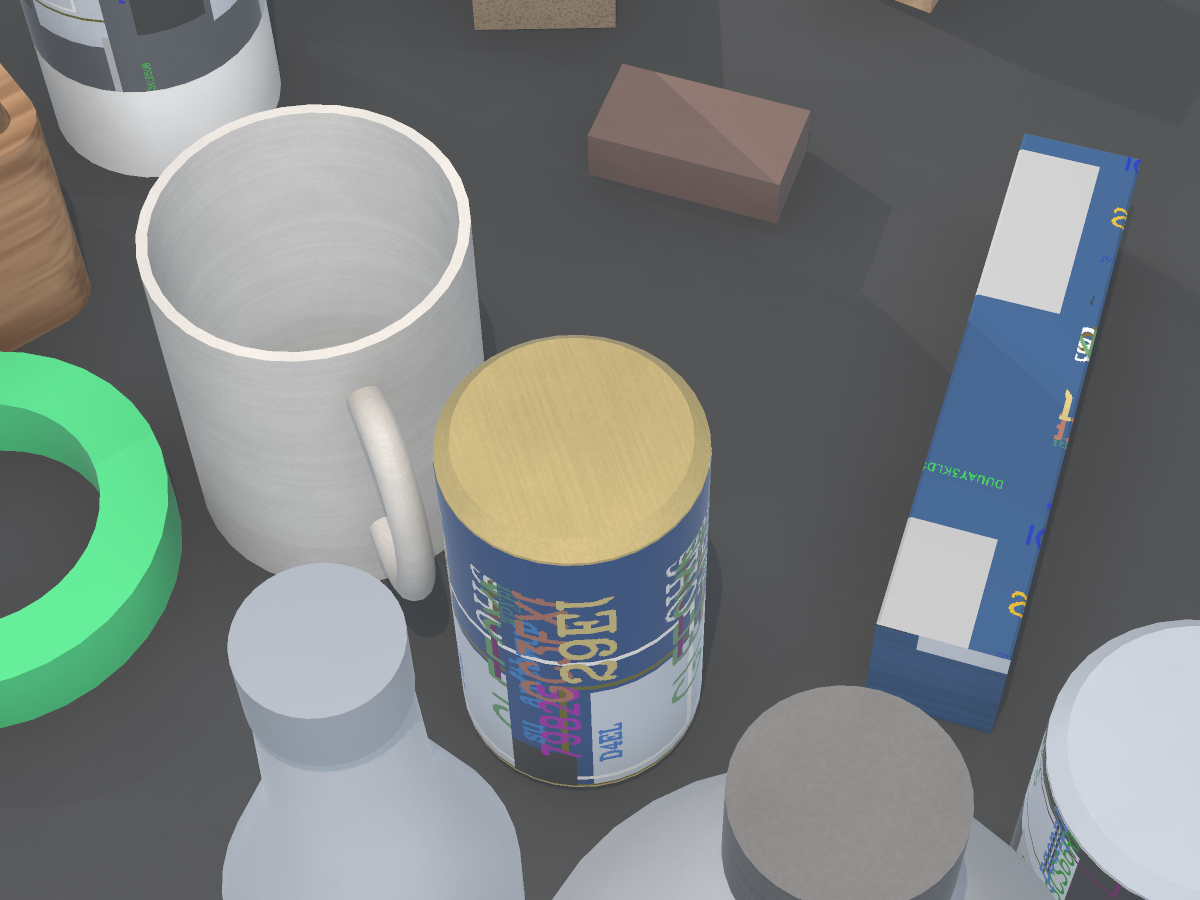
<question>Find the distance between the box at pixel (1002, 435) and the camera.
[A] 31 centimeters [B] 15 centimeters [C] 63 centimeters [D] 7 centimeters</question>
<answer>[C]</answer>
<question>how far away is the mug at pixel (309, 276) from the camera in this shot
[A] 142 centimeters [B] 300 centimeters [C] 67 centimeters [D] 32 centimeters</question>
<answer>[C]</answer>
<question>Which one is less deep in the scene, the can at pixel (576, 554) or the block at pixel (698, 143)?
[A] the can [B] the block</question>
<answer>[A]</answer>
<question>Estimate how far from the lens the surface at (779, 249) is.
[A] 43 centimeters [B] 73 centimeters</question>
<answer>[B]</answer>
<question>At what distance from the camera does the surface at (357, 247) appear?
[A] 42 centimeters [B] 66 centimeters</question>
<answer>[B]</answer>
